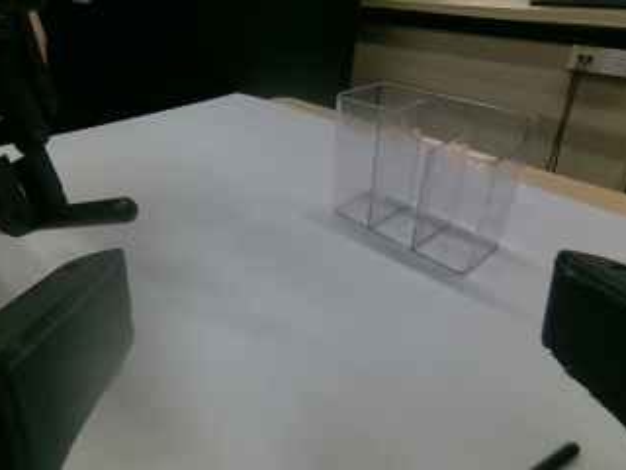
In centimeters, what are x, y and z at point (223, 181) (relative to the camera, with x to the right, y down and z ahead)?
(-8.8, -5.3, 41.9)

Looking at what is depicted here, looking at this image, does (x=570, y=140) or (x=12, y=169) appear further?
(x=570, y=140)

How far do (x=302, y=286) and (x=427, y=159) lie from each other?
0.383ft

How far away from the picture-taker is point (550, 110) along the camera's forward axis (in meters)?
1.348

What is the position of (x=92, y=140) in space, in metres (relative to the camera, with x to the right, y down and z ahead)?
(-0.271, -0.117, 0.511)

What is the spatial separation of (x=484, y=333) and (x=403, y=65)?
1536mm

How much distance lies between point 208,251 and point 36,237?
14.1 centimetres

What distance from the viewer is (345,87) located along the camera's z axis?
145.9 cm

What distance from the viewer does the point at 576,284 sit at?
8.3 cm

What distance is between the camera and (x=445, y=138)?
0.321m

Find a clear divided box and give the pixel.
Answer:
(431, 177)

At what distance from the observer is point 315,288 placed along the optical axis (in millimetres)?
284

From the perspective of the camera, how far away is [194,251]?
31.7 centimetres

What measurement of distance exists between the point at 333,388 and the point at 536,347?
0.120 meters

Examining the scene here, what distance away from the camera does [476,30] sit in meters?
1.080

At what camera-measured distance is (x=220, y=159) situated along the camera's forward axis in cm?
46.2

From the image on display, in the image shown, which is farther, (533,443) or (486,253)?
(486,253)

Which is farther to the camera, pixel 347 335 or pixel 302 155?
pixel 302 155
